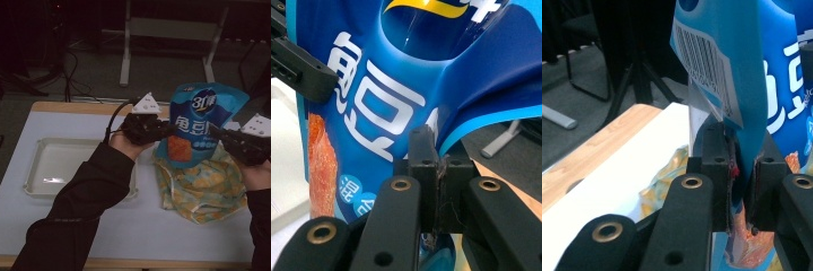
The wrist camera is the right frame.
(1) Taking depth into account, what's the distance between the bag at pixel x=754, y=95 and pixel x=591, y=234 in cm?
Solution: 5.6
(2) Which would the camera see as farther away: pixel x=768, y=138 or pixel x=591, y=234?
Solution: pixel x=768, y=138
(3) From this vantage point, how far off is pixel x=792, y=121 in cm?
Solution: 11.3
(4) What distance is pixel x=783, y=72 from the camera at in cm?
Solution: 9.4
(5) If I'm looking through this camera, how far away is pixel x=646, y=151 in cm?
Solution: 45.2
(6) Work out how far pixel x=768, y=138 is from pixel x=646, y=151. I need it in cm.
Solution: 37.2
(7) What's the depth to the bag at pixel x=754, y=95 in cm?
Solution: 7.2
